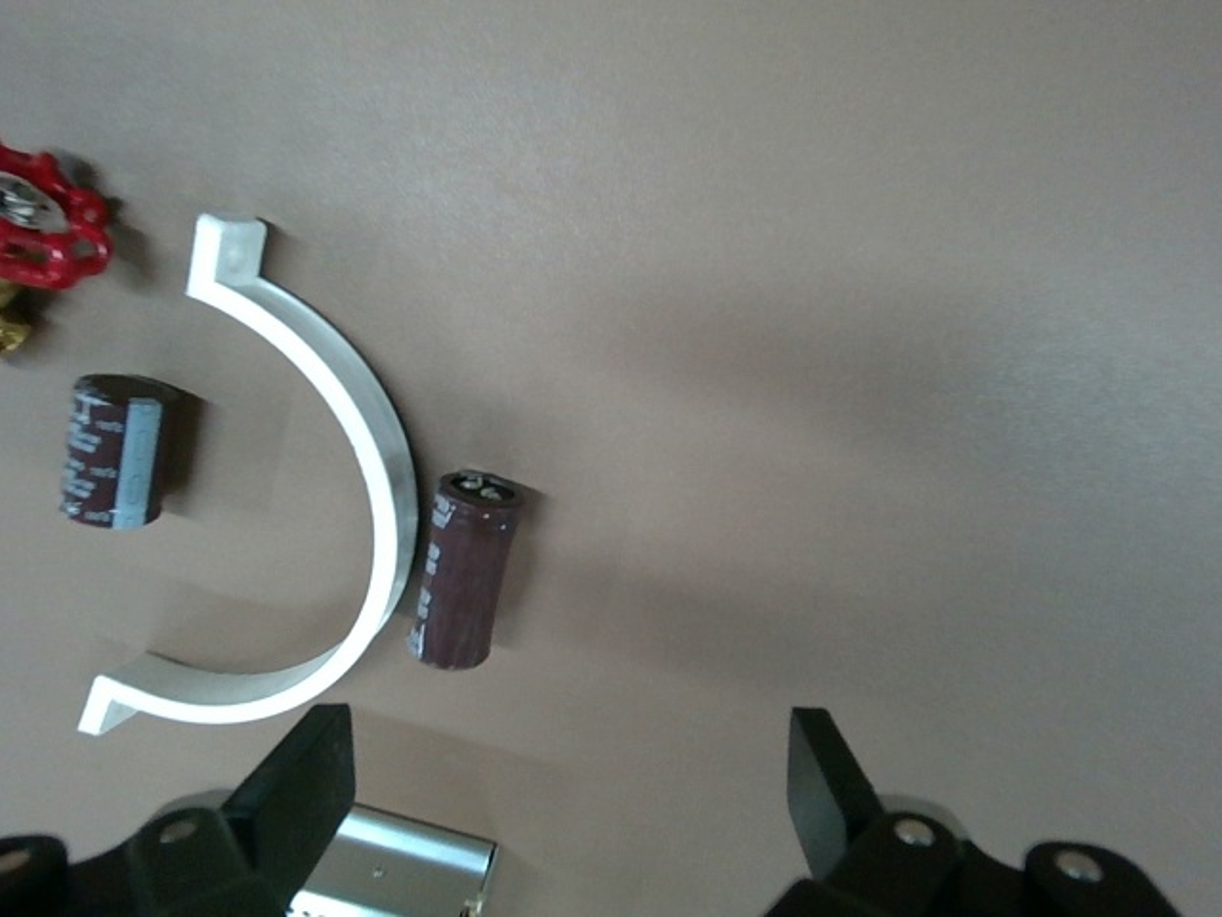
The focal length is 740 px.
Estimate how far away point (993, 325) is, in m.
0.232
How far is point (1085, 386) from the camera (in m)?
0.234
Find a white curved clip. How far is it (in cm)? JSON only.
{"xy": [394, 490], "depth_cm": 24.4}
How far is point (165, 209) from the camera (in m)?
0.244
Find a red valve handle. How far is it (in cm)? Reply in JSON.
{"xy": [48, 211], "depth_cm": 22.4}
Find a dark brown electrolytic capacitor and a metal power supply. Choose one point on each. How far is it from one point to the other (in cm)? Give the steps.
Dark brown electrolytic capacitor: at (466, 568), depth ≈ 23.9 cm
Metal power supply: at (394, 868), depth ≈ 28.2 cm
Gap in the image plane ≈ 12.7 cm
Depth gap = 28.2 - 23.9 = 4.3 cm
Straight-line distance = sqrt(gap in the image plane^2 + depth gap^2) = sqrt(12.7^2 + 4.3^2) = 13.4 cm
